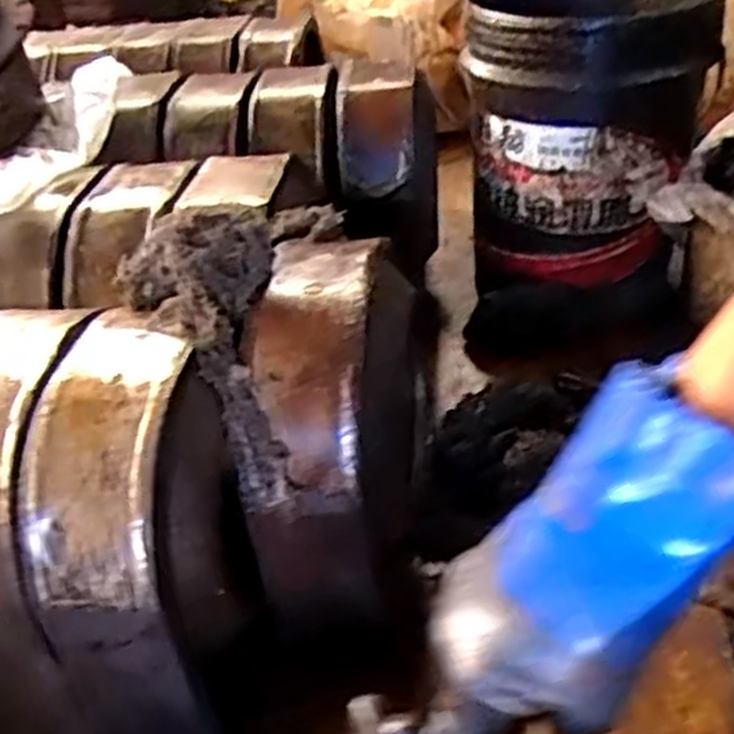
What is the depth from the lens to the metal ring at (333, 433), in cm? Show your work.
Edges: (338, 241), (338, 627)
True size across the line of sight ≈ 31.8 cm
Apparent size = 627 − 241 = 386 px
Focal length ≈ 870 px
Depth = focal length × true size / apparent size = 870 × 31.8 / 386 = 71.7 cm
